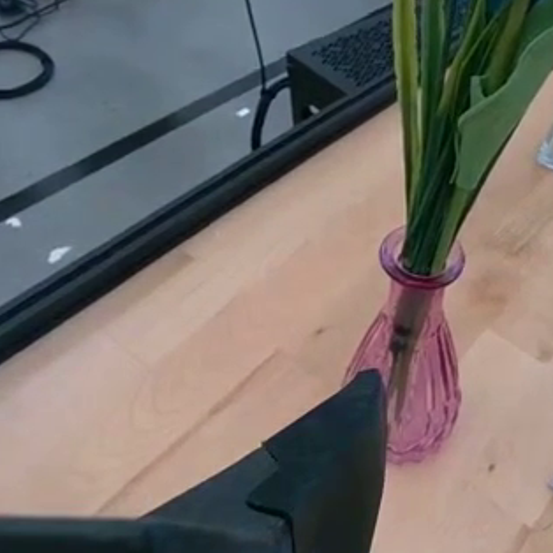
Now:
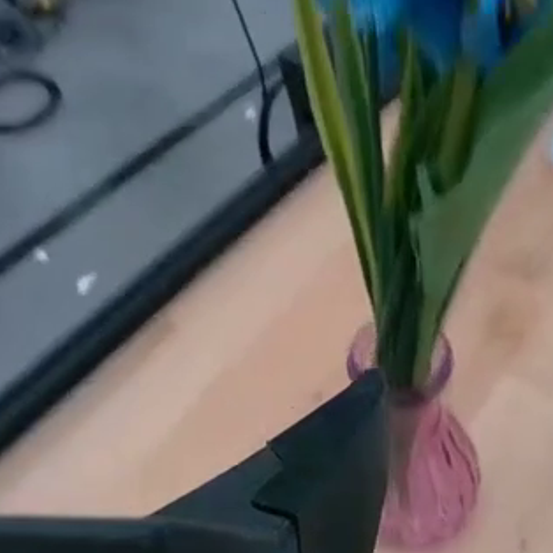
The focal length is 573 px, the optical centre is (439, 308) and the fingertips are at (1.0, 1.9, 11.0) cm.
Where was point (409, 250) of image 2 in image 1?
[452, 148]
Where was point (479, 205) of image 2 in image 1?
[516, 108]
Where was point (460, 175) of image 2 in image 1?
[506, 78]
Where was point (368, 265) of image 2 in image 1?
[412, 170]
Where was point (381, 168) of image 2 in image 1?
[441, 82]
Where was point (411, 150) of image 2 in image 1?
[467, 67]
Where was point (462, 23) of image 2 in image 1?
out of view
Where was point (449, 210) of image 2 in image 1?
[492, 109]
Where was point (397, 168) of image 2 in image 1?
[448, 82]
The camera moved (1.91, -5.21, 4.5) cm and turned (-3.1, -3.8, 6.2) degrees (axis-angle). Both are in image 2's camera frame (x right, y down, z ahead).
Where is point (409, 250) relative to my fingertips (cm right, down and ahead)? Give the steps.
In image 1: (452, 148)
Lens distortion: small
Without the rotation = (452, 148) rotated by (3.1, 3.8, -6.2) degrees = (471, 111)
Disparity in y = 111 - 250 = -139 px
Pixels from centre = 111 - 308 = -197 px
Depth = (focal length * move down - pixels from centre * move ahead) / disparity = (573 * (-5.21) - (-197) * 4.5) / (-139) = (-2985.33 - (-886.5)) / (-139) = -2098.83 / (-139) = 15.1 cm
Right of the camera = (x - centre x) * depth / focal length = (409 - 439) * 15.1 / 573 = -0.8 cm
Down from the camera = (y - centre y) * depth / focal length = (250 - 308) * 15.1 / 573 = -1.5 cm
Offset = (right, down, depth) - fingertips = (-0.8, -1.5, 15.1) - (1.0, 1.9, 11.0) = (-1.8, -3.4, 4.1) cm
Is that point where the fingertips would close? no
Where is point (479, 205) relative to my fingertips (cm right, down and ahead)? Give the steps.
In image 1: (516, 108)
Lens distortion: small
Without the rotation = (516, 108) rotated by (3.1, 3.8, -6.2) degrees = (533, 61)
Disparity in y = 61 - 205 = -144 px
Pixels from centre = 61 - 308 = -247 px
Depth = (focal length * move down - pixels from centre * move ahead) / disparity = (573 * (-5.21) - (-247) * 4.5) / (-144) = (-2985.33 - (-1111.5)) / (-144) = -1873.83 / (-144) = 13.0 cm
Right of the camera = (x - centre x) * depth / focal length = (479 - 439) * 13.0 / 573 = 0.9 cm
Down from the camera = (y - centre y) * depth / focal length = (205 - 308) * 13.0 / 573 = -2.3 cm
Offset = (right, down, depth) - fingertips = (0.9, -2.3, 13.0) - (1.0, 1.9, 11.0) = (-0.1, -4.2, 2.0) cm
Is that point where the fingertips would close? no
